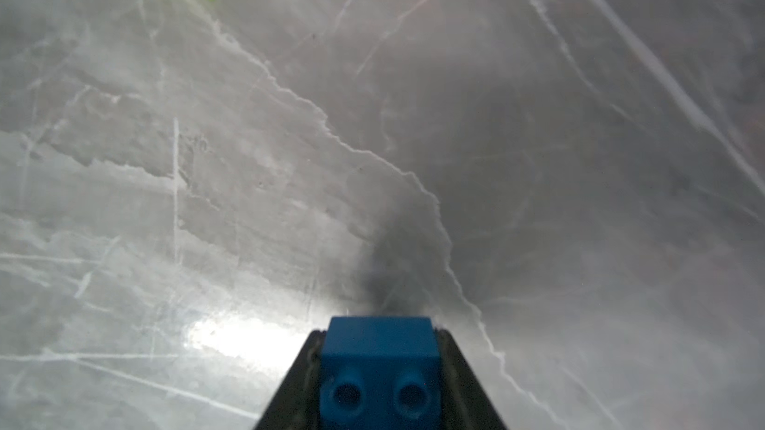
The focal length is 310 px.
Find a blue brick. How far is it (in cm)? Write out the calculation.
Position in the image: (380, 357)
Edge pixels: (320, 386), (439, 386)
Size in the image = 439 - 320 = 119 px
Actual size ≈ 2.9 cm
Distance from the camera = focal length × actual size / size in the image = 310 × 2.9 / 119 = 7.6 cm
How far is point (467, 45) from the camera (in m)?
0.11
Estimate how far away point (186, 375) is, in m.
0.12
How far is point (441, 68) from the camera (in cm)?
11.4
